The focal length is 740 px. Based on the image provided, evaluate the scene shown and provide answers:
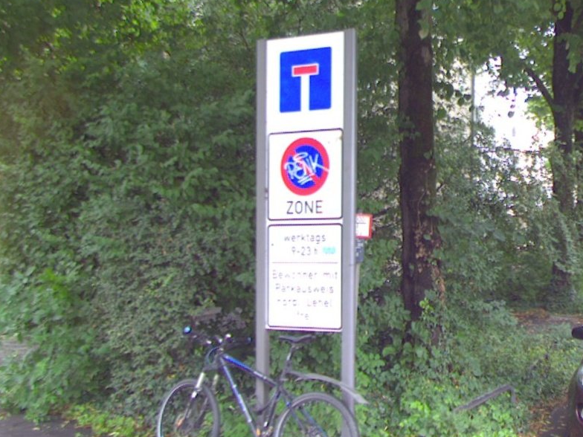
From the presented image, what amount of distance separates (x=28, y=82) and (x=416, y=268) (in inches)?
160

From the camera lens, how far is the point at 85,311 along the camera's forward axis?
7.02 m

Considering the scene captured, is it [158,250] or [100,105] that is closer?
[158,250]

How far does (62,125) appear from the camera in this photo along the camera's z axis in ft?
24.8

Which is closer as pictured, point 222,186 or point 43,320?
point 222,186

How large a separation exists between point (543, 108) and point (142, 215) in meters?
3.33

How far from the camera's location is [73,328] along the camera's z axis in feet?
24.0

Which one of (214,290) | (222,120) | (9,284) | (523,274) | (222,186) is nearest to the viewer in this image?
(214,290)

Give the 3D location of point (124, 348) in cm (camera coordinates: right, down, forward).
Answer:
(-140, 109, 660)

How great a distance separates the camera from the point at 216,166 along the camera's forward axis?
745 cm

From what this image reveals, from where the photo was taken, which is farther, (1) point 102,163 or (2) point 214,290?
(1) point 102,163

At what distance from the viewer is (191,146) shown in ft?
22.5

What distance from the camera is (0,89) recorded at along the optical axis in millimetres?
8239

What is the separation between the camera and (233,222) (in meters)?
6.22

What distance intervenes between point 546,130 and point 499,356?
5.90m

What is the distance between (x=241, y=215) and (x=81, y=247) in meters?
2.12

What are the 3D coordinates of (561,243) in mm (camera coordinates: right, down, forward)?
(4550, 389, 11951)

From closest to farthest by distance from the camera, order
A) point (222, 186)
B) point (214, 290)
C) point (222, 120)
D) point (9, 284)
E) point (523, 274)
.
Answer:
1. point (214, 290)
2. point (222, 186)
3. point (222, 120)
4. point (9, 284)
5. point (523, 274)

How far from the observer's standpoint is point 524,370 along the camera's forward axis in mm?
7846

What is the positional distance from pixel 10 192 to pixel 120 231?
2180mm

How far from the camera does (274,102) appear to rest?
5.13 meters

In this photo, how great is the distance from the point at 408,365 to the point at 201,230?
2.49 metres

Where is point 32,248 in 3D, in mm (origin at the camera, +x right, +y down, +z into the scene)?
(-2523, 307, 7873)
